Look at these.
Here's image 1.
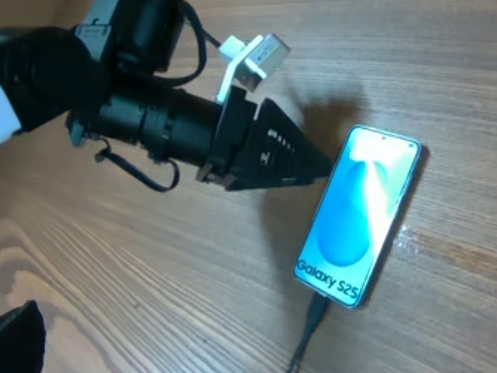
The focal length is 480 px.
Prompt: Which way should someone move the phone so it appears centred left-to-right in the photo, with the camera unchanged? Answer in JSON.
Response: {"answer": "left"}

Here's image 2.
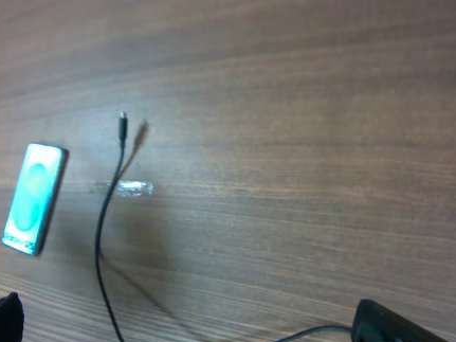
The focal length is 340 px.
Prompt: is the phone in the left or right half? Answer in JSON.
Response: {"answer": "left"}

